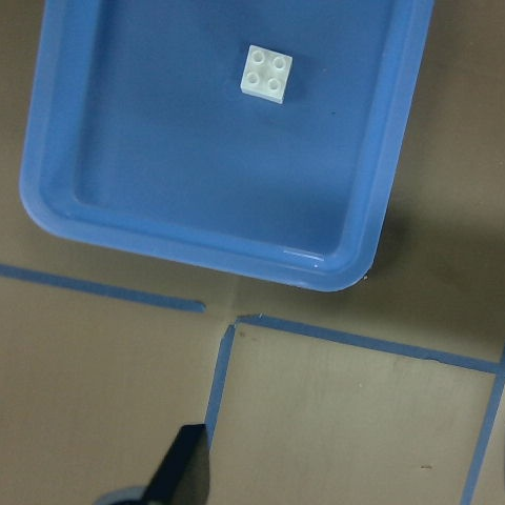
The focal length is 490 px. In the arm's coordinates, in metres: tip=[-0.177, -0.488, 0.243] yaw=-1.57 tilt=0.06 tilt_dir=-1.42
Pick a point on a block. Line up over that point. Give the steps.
Block: at (266, 74)
Spot straight below the gripper: (321, 292)
Offset right in the picture ≈ -0.038 m
Offset up in the picture ≈ 0.170 m
Picture right, in the arm's axes = (cos(yaw), sin(yaw)) = (cos(-1.57), sin(-1.57)) = (0.001, -1.000)
Picture up, in the arm's axes = (-sin(yaw), cos(yaw)) = (1.000, 0.001)
Move = offset right × picture right + offset up × picture up = -0.038 × (0.001, -1.000) + 0.170 × (1.000, 0.001) = (0.170, 0.038) m
New position = tip + move = (-0.177, -0.488) + (0.170, 0.038) = (-0.007, -0.450) m
Distance to move = √(0.170² + 0.038²) = 0.174 m
Lined up before the move (within 0.02 m)? 0.174 ≥ 0.02, so no
